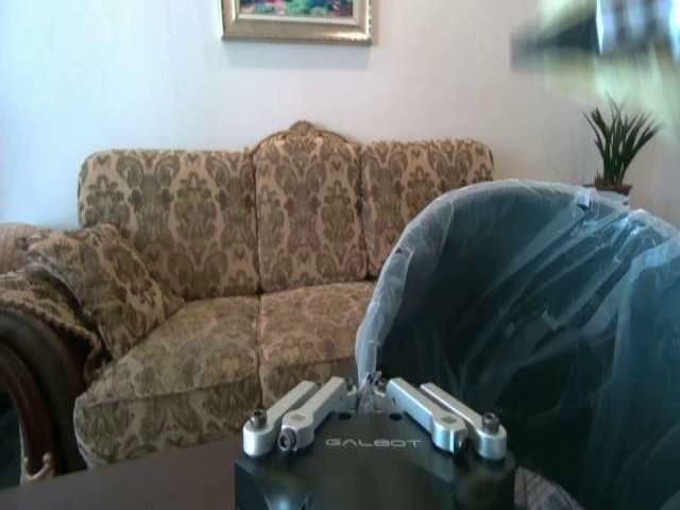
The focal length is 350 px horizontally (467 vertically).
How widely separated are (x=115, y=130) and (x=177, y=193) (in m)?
0.520

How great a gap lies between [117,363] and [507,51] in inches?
94.09

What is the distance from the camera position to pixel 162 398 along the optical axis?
104.6cm

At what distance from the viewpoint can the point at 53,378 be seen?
1.026 metres

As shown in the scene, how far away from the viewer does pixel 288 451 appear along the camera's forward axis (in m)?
0.149

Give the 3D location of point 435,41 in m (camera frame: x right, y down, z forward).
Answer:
(0.553, -0.964, 2.068)

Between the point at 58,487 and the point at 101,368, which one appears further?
the point at 101,368

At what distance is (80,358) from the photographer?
107.8 cm

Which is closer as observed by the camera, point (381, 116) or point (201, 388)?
point (201, 388)

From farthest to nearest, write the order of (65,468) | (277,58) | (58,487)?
1. (277,58)
2. (65,468)
3. (58,487)

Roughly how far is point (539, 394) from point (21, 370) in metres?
1.306

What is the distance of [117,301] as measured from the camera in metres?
1.190

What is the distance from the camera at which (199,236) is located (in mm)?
1596

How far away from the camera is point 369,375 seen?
20.1 cm

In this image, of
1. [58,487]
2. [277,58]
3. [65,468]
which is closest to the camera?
[58,487]

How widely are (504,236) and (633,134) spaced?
2.633m

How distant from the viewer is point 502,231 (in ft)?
0.865

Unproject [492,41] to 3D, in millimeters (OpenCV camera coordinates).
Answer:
(933, -1001, 2143)

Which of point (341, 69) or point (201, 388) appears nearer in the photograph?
point (201, 388)

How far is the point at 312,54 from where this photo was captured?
193.5 centimetres

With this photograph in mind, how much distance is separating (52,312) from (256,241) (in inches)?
31.47

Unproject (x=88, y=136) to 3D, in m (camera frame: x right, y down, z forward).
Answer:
(-1.283, -0.452, 1.736)

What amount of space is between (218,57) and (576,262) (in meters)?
1.940
